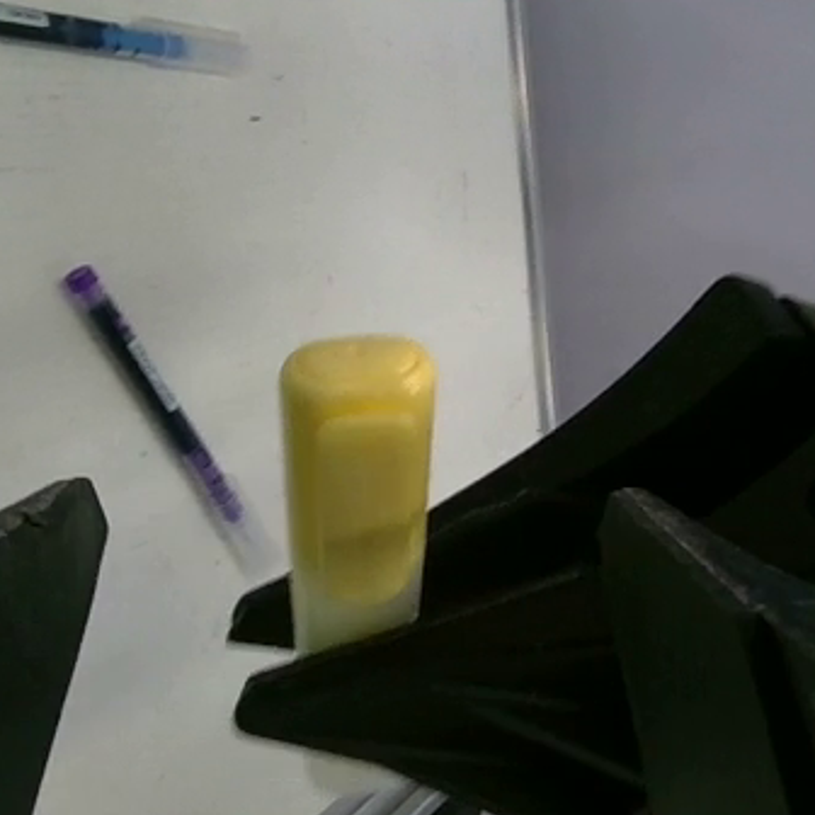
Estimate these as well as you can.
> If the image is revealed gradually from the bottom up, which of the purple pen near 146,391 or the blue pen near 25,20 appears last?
The blue pen.
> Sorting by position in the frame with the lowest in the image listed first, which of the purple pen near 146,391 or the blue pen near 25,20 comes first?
The purple pen.
